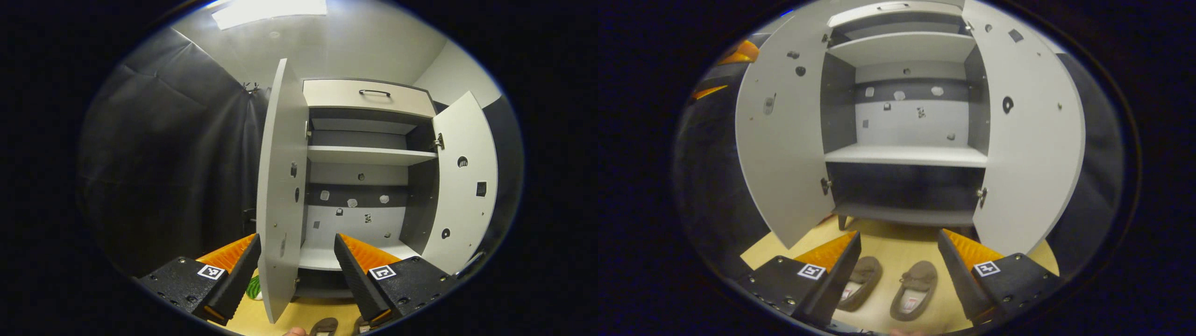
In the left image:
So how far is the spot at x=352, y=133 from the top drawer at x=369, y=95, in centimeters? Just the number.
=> 26.5
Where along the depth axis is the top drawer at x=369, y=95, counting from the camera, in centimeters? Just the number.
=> 42.8
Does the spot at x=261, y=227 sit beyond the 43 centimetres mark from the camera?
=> No
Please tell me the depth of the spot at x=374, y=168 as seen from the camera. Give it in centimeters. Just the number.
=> 64.0
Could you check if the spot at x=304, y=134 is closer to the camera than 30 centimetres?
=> No
